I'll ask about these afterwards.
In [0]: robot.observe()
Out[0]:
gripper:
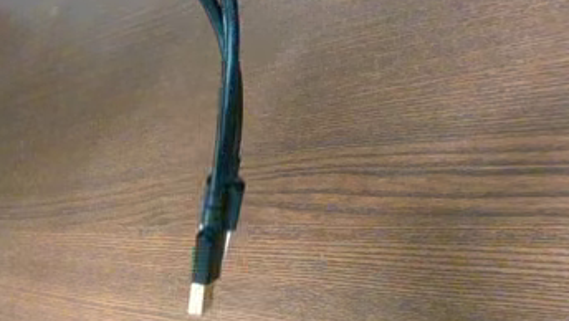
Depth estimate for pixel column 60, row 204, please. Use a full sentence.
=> Looking through the camera, pixel column 60, row 204 is about 18.6 inches away.
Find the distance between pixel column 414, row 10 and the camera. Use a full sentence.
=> From the lens, pixel column 414, row 10 is about 12.1 inches away.
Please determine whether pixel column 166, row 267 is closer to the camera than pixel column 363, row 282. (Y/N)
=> N.
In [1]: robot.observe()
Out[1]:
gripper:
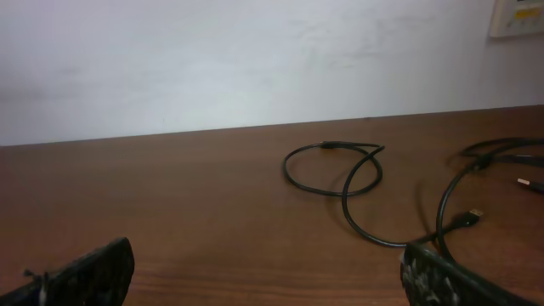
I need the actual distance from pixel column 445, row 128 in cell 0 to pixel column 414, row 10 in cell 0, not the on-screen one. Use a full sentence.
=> The segment joining pixel column 445, row 128 in cell 0 and pixel column 414, row 10 in cell 0 has a length of 3.1 inches.
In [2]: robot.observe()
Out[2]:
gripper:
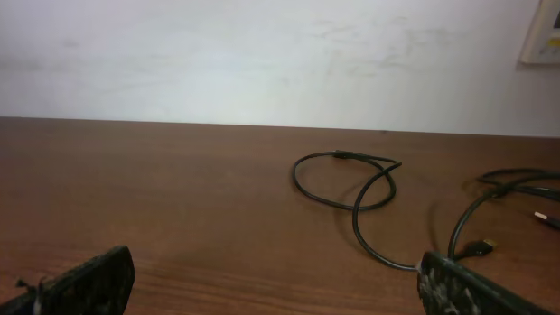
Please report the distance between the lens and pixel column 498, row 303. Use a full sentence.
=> Judging by eye, pixel column 498, row 303 is 2.5 inches from the camera.
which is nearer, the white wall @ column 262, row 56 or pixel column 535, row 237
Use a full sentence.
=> Out of the white wall @ column 262, row 56 and pixel column 535, row 237, closest to the camera is pixel column 535, row 237.
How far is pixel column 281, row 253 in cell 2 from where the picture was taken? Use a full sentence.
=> The range from the camera to pixel column 281, row 253 in cell 2 is 12.8 inches.
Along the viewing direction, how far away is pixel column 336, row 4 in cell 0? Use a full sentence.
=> Pixel column 336, row 4 in cell 0 sits 13.7 inches from the camera.
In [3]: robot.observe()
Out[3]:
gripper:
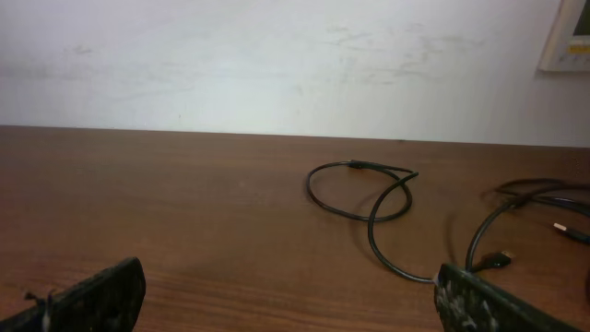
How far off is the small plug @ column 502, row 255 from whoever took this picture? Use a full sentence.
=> The small plug @ column 502, row 255 is at a depth of 12.6 inches.
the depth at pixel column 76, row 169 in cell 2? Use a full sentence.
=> The camera is separated from pixel column 76, row 169 in cell 2 by 19.5 inches.
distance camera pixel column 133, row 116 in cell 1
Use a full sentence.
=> The camera depth at pixel column 133, row 116 in cell 1 is 26.3 inches.
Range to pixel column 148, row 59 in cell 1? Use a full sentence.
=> Pixel column 148, row 59 in cell 1 lies at roughly 23.4 inches from the camera.
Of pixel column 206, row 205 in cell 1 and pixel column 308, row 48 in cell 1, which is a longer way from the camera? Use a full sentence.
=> Of pixel column 206, row 205 in cell 1 and pixel column 308, row 48 in cell 1, the one farther from the camera is pixel column 308, row 48 in cell 1.
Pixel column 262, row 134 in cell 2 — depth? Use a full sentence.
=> In camera coordinates, pixel column 262, row 134 in cell 2 has a depth of 23.6 inches.
